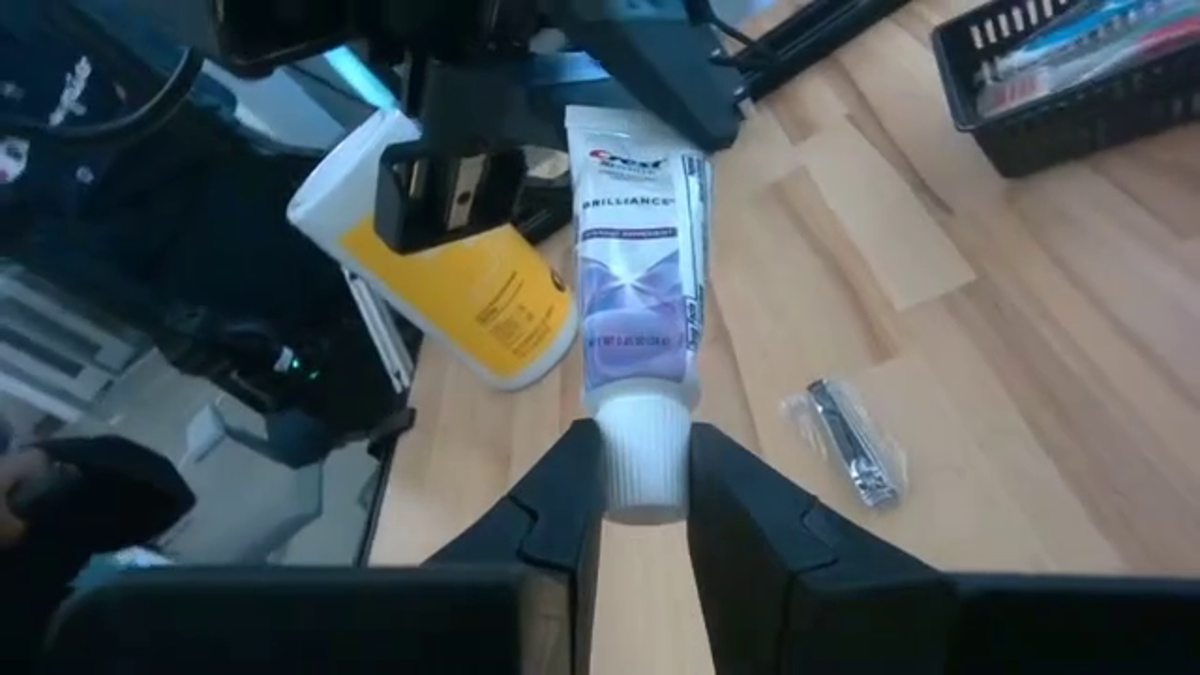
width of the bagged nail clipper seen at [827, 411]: 0.03 m
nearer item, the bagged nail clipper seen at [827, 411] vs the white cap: the white cap
